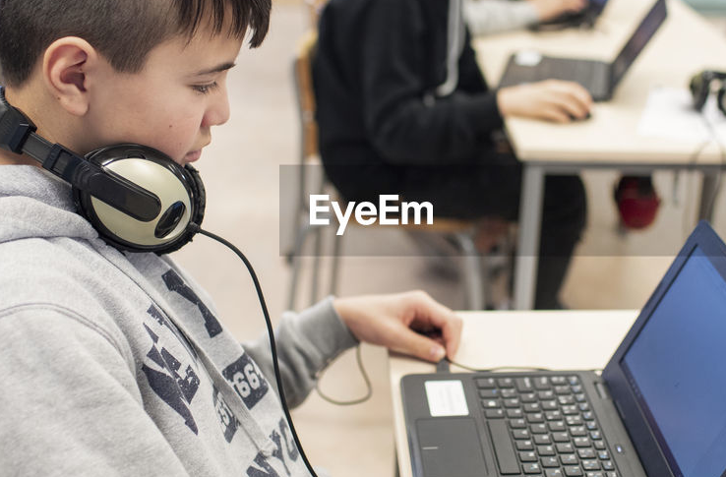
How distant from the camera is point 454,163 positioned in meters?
2.00

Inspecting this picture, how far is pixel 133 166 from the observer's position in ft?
2.53

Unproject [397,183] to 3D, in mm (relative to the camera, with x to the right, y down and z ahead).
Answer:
(71, -111, 2033)

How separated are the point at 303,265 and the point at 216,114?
185 centimetres

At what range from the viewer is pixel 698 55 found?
228 centimetres

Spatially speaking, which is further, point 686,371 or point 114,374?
point 686,371

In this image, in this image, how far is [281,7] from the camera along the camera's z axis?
523cm

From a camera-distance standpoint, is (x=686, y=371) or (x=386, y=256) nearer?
(x=686, y=371)

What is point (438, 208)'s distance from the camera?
2024 mm

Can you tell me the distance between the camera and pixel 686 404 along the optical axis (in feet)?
2.78

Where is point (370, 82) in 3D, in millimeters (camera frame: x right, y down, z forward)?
(15, -295, 1903)

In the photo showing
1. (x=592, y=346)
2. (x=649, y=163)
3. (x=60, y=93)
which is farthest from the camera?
(x=649, y=163)

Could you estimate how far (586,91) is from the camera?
1.90m

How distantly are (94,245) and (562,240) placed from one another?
58.4 inches

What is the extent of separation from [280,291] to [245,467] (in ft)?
5.54

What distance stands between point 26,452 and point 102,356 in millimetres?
77

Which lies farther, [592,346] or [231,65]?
[592,346]

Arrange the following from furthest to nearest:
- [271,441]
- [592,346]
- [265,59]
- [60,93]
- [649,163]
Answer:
[265,59] > [649,163] > [592,346] > [271,441] > [60,93]

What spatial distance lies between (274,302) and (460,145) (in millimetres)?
787

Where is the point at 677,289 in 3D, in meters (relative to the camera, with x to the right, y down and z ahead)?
(0.30, 0.05, 0.93)

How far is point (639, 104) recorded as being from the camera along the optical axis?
1.92 m

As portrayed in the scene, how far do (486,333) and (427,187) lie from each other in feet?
2.96

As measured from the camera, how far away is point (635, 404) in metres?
0.93
